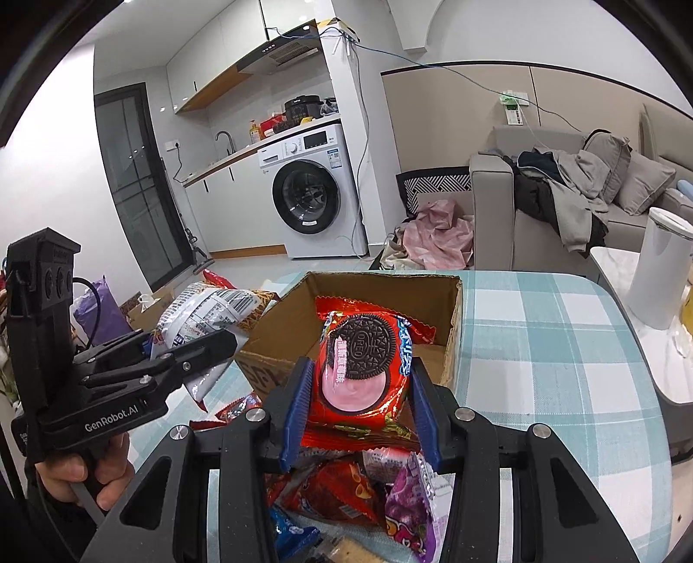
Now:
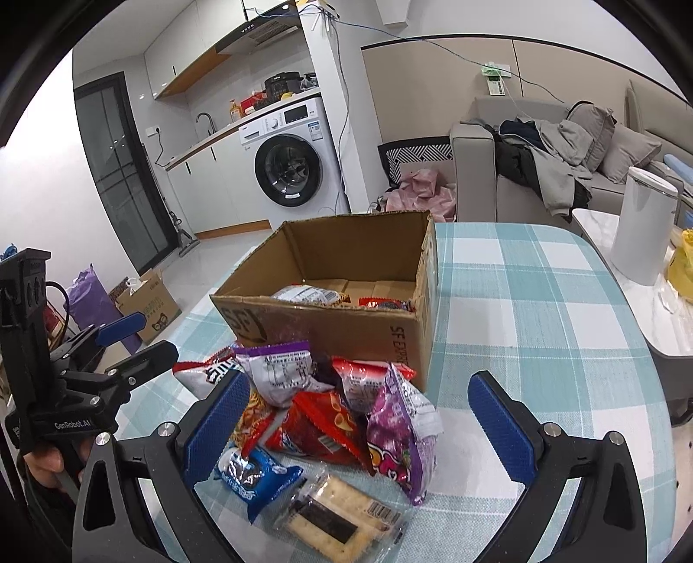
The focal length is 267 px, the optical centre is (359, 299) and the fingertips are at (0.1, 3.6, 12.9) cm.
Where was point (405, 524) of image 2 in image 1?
out of view
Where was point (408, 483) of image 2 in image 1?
[420, 548]
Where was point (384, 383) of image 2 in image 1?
[405, 466]
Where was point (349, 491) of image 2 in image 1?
[363, 553]
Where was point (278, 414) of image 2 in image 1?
[296, 475]
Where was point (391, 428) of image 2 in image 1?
[410, 506]
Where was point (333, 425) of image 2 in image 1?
[353, 495]
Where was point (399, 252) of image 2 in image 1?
[426, 314]
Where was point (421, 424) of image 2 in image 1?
[438, 505]
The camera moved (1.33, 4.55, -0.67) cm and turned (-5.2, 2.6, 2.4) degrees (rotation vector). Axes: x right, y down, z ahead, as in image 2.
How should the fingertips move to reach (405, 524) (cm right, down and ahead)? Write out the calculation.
In image 1: out of view, so can't triangulate
Depth ≈ 15.1 cm
Right of the camera ≈ 3.6 cm
Down from the camera ≈ 17.7 cm
From the fingertips = (right, down, depth) − fingertips = (3.6, 17.7, 15.1) − (0.1, 3.6, 12.9) = (3.5, 14.1, 2.2) cm
Between the fingers? no
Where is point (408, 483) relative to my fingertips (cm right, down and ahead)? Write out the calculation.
In image 1: (420, 548)
Lens distortion: too large to triangulate
Depth ≈ 16.5 cm
Right of the camera ≈ 3.7 cm
Down from the camera ≈ 13.9 cm
From the fingertips = (right, down, depth) − fingertips = (3.7, 13.9, 16.5) − (0.1, 3.6, 12.9) = (3.6, 10.3, 3.6) cm
Between the fingers? no
